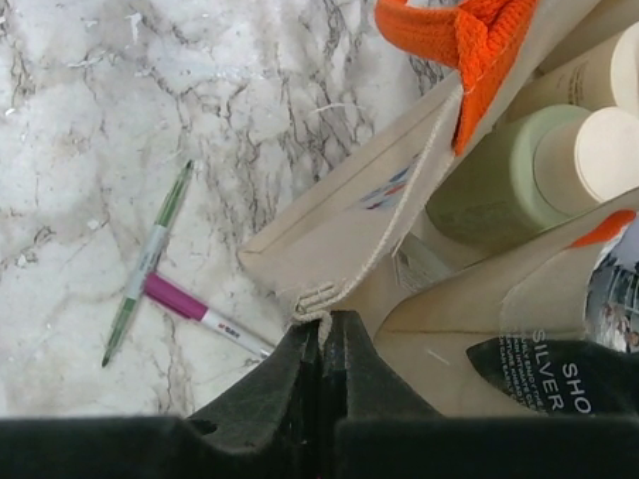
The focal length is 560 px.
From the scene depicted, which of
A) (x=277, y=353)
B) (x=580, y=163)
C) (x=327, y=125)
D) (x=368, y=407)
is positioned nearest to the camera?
(x=368, y=407)

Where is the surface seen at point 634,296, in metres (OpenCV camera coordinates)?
(0.062, 0.011, 0.105)

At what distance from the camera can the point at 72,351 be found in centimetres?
35.0

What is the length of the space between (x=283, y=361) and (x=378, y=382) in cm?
2.0

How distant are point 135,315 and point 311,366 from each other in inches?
11.05

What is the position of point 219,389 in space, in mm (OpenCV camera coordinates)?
(-65, 98, 365)

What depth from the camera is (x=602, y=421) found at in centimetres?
3.4

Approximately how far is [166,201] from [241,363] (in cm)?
11.6

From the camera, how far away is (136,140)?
0.361 meters

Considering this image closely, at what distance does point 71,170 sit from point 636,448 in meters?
0.369

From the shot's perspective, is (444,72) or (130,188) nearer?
(130,188)

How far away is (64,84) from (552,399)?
34.1cm

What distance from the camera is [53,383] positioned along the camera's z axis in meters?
0.347

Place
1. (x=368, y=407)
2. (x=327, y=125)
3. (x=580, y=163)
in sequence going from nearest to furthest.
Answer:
(x=368, y=407)
(x=580, y=163)
(x=327, y=125)

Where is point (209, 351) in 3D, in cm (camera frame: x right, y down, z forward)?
(-7.1, 7.3, 36.5)

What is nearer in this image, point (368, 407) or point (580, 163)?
point (368, 407)

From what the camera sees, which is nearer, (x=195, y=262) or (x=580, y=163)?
(x=580, y=163)

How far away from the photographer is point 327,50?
38.7 cm

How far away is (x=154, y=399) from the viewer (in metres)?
0.357

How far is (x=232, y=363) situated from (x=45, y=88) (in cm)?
20.8

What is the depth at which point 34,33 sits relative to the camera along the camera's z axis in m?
0.352

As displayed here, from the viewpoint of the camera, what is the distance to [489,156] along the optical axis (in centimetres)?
30.9

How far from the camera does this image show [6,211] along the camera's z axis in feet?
1.134
